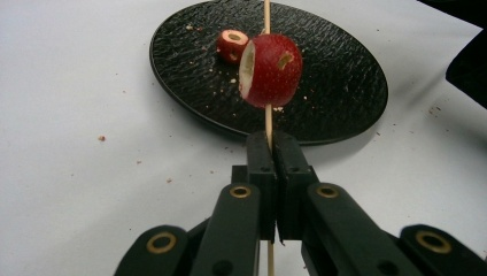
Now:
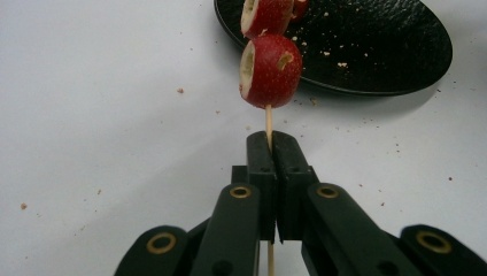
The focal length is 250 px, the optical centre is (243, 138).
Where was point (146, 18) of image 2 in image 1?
[82, 58]
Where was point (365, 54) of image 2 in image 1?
[305, 97]
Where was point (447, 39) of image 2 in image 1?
[384, 83]
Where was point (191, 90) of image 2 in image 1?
[115, 137]
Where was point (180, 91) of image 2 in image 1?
[102, 139]
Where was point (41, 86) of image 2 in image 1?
out of view
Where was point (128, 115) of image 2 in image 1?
[35, 168]
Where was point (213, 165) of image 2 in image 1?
[121, 225]
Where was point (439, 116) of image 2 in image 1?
[376, 162]
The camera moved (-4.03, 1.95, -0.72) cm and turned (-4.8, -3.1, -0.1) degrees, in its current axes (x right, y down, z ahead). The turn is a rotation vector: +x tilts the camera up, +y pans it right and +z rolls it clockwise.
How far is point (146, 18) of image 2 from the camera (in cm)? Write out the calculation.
Same point in image 1: (82, 58)
Lens distortion: small
With the camera's turn undone = (82, 58) rotated by (4.8, 3.1, 0.1) degrees = (96, 37)
Disparity in x = 96 - 146 = -50 px
Pixels from centre = 96 - 243 = -147 px
Depth = (focal length · move right - pixels from centre · move ahead) / disparity = (250 · (-4.03) - (-147) · (-0.72)) / (-50) = (-1007.5 - 105.84) / (-50) = -1113.34 / (-50) = 22.3 cm
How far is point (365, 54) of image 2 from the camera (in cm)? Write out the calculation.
Same point in image 1: (305, 97)
Lens distortion: small
With the camera's turn undone = (305, 97) rotated by (4.8, 3.1, 0.1) degrees = (321, 74)
Disparity in x = 321 - 365 = -44 px
Pixels from centre = 321 - 243 = 78 px
Depth = (focal length · move right - pixels from centre · move ahead) / disparity = (250 · (-4.03) - 78 · (-0.72)) / (-44) = (-1007.5 - (-56.16)) / (-44) = -951.34 / (-44) = 21.6 cm
